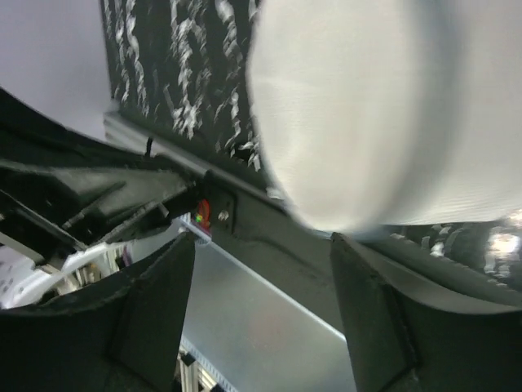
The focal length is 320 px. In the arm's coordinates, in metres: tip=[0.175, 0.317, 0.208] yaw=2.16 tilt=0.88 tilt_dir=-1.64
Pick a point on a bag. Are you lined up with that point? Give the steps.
Bag: at (367, 106)
Where the gripper would land if it went straight down: (349, 195)
Gap right in the image ≈ 0.006 m
Gap up in the image ≈ 0.055 m
Image right, in the arm's axes = (cos(yaw), sin(yaw)) = (cos(2.16), sin(2.16)) = (-0.556, 0.831)
Image up, in the arm's axes = (-sin(yaw), cos(yaw)) = (-0.831, -0.556)
Move = gap right × image right + gap up × image up = 0.006 × (-0.556, 0.831) + 0.055 × (-0.831, -0.556) = (-0.049, -0.026) m
Goal = tip + move = (0.175, 0.317) + (-0.049, -0.026) = (0.126, 0.291) m
Distance to move = √((-0.049)² + (-0.026)²) = 0.055 m
Lined up (within 0.02 m)? 0.055 ≥ 0.02, so no
